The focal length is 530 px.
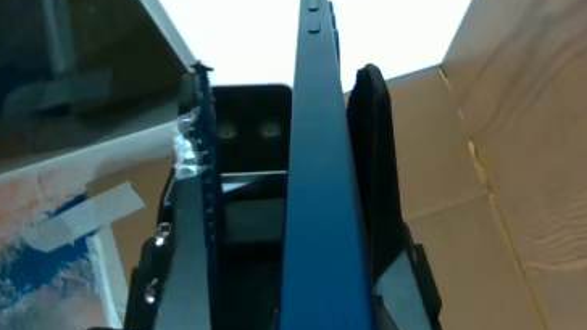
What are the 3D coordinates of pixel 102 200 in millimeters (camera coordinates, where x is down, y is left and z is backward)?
(53, 281, -784)

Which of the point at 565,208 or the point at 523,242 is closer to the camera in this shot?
the point at 565,208

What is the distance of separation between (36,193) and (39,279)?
0.12 m

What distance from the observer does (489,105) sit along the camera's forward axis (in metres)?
0.70

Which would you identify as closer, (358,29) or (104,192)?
(358,29)

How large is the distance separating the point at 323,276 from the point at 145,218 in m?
0.73

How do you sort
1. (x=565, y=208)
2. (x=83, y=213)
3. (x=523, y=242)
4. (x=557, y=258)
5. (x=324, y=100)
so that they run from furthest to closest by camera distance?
(x=83, y=213)
(x=523, y=242)
(x=557, y=258)
(x=565, y=208)
(x=324, y=100)

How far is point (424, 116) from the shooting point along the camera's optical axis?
2.706ft

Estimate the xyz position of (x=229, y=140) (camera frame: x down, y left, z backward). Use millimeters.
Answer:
(-10, 25, -214)

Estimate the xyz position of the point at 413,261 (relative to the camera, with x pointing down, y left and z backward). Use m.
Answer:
(0.025, -0.031, -0.135)

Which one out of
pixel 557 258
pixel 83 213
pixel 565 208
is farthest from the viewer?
pixel 83 213

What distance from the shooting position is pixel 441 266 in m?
0.78

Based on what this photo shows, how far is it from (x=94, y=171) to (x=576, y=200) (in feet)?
2.13

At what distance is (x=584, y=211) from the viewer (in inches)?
21.14

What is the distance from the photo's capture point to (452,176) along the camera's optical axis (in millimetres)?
806

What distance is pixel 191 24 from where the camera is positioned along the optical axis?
53.3 centimetres

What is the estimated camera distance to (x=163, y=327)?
5.24 inches

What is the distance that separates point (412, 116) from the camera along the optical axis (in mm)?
827

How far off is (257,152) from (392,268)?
0.312 feet

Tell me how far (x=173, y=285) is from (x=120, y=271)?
0.68 m

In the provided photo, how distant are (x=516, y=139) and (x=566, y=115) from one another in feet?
0.44

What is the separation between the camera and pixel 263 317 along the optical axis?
15.8cm

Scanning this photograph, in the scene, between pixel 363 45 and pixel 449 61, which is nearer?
pixel 363 45
